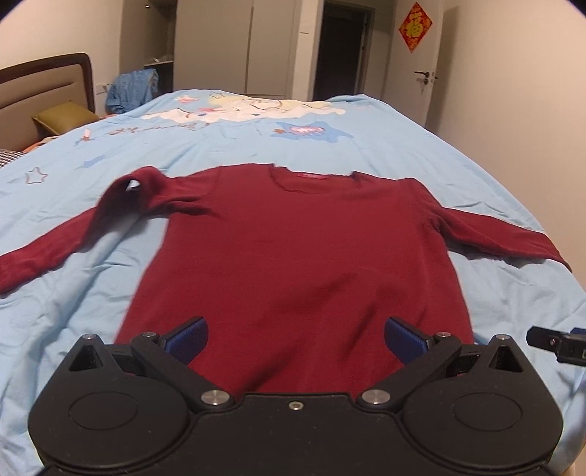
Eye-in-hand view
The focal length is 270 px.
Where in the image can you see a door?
(x=414, y=62)
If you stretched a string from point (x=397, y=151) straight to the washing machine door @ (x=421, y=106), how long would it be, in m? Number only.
Not in this picture
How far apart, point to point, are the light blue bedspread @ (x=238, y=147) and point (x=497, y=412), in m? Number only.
0.756
